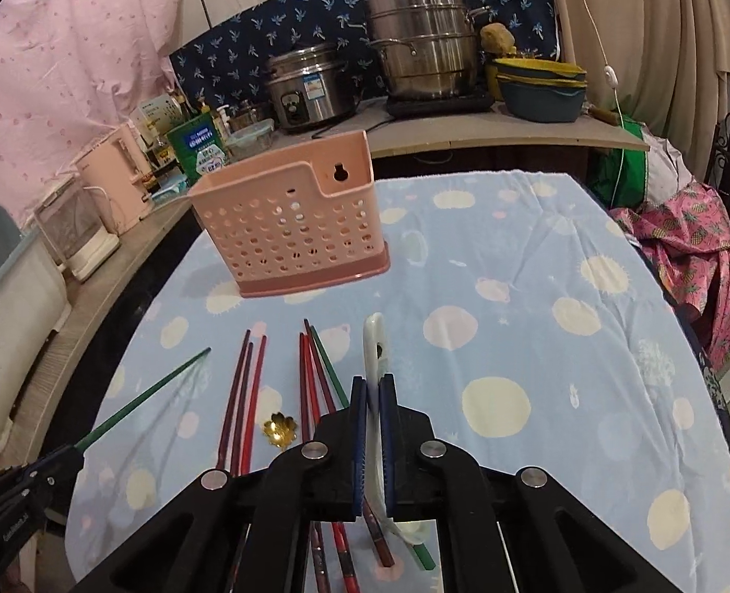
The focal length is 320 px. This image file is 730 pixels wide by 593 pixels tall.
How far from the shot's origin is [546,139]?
52.7 cm

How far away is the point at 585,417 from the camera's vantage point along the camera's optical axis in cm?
18.9

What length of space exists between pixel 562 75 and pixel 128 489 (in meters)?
0.98

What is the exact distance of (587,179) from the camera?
694 mm

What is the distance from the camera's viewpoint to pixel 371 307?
0.32 metres

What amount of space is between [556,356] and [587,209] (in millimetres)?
272

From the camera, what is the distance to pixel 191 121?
24.46 inches

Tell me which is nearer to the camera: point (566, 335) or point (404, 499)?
point (404, 499)

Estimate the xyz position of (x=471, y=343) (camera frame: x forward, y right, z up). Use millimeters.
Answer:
(262, 90, -39)

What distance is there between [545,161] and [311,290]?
66.9 cm

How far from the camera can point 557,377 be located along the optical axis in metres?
0.22

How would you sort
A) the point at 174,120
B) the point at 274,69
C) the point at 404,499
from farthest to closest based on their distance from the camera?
1. the point at 174,120
2. the point at 274,69
3. the point at 404,499

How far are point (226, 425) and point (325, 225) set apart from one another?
0.21m

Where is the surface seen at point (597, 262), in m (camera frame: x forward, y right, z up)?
(0.294, 0.259, 0.040)

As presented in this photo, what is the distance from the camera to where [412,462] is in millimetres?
70

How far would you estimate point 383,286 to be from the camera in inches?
13.30

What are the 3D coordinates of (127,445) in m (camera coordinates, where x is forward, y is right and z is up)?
(0.254, -0.261, -0.158)

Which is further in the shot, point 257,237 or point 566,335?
point 257,237

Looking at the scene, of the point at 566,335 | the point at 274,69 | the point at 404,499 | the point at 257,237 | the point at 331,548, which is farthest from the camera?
the point at 274,69

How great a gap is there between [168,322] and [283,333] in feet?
0.62

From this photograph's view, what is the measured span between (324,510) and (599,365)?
0.26m

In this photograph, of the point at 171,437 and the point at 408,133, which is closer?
the point at 171,437

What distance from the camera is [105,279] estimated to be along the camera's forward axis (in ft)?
1.54
